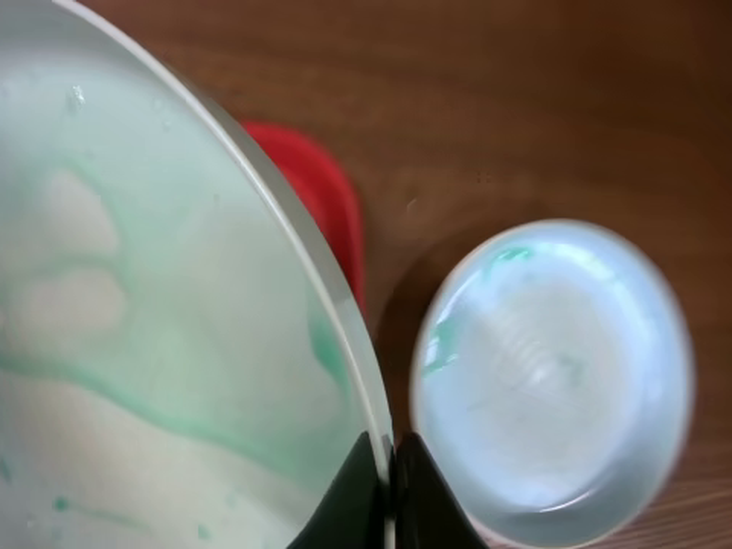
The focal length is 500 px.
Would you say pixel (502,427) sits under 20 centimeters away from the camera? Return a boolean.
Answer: false
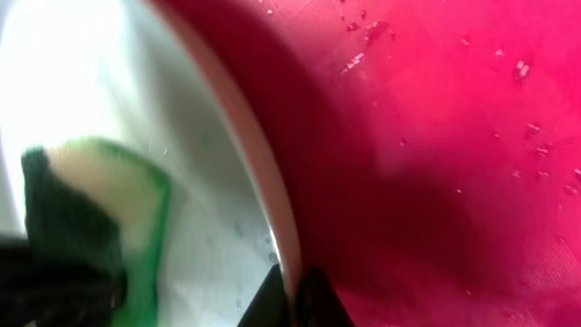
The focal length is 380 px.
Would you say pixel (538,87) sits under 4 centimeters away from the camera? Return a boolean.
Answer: false
